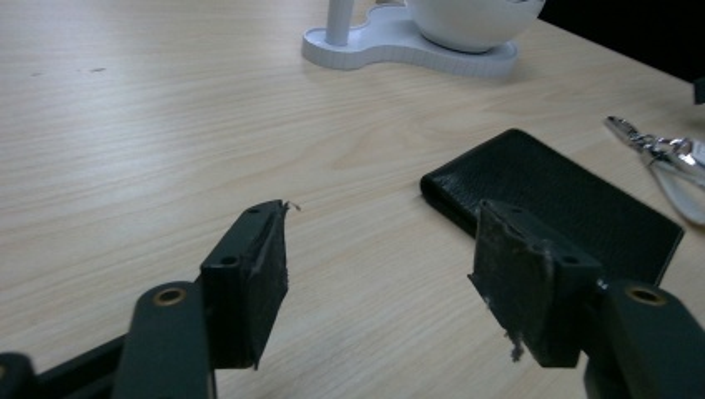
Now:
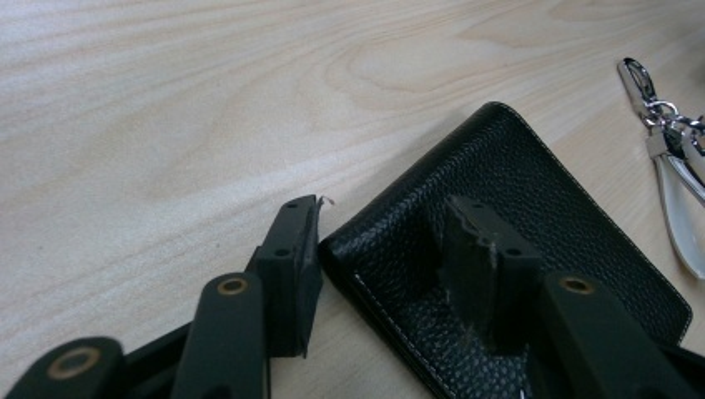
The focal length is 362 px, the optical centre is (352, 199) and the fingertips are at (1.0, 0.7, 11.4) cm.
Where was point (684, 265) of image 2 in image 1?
[689, 221]
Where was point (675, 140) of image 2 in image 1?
[660, 153]
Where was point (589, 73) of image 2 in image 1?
[582, 126]
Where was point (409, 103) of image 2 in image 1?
[456, 139]
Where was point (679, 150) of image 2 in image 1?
[665, 158]
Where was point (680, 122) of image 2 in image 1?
[662, 143]
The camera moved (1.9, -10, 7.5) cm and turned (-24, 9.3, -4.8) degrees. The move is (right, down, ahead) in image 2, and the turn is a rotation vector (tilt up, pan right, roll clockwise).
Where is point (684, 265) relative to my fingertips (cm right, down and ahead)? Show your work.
Match in image 1: (689, 221)
Lens distortion: small
Corrected for the turn = (689, 221) rotated by (24, -9.3, 4.8) degrees = (608, 95)
Shift in y = 95 - 265 = -170 px
Pixels from centre = 95 - 199 = -104 px
Depth = (focal length * move down - pixels from centre * move ahead) / shift = (362 * (-10) - (-104) * 7.5) / (-170) = (-3620 - (-780)) / (-170) = -2840 / (-170) = 16.7 cm
Right of the camera ≈ 15.5 cm
Down from the camera ≈ 3.0 cm
From the fingertips = (right, down, depth) - fingertips = (15.5, 3.0, 16.7) - (1.0, 0.7, 11.4) = (14.5, 2.3, 5.3) cm
Between the fingers? no
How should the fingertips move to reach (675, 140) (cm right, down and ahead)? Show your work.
Match in image 1: (660, 153)
Lens distortion: small
Corrected for the turn = (660, 153) rotated by (24, -9.3, 4.8) degrees = (610, 23)
Shift in y = 23 - 140 = -117 px
Pixels from centre = 23 - 199 = -176 px
Depth = (focal length * move down - pixels from centre * move ahead) / shift = (362 * (-10) - (-176) * 7.5) / (-117) = (-3620 - (-1320)) / (-117) = -2300 / (-117) = 19.7 cm
Right of the camera ≈ 17.8 cm
Down from the camera ≈ -3.3 cm
From the fingertips = (right, down, depth) - fingertips = (17.8, -3.3, 19.7) - (1.0, 0.7, 11.4) = (16.8, -4.0, 8.3) cm
Between the fingers? no
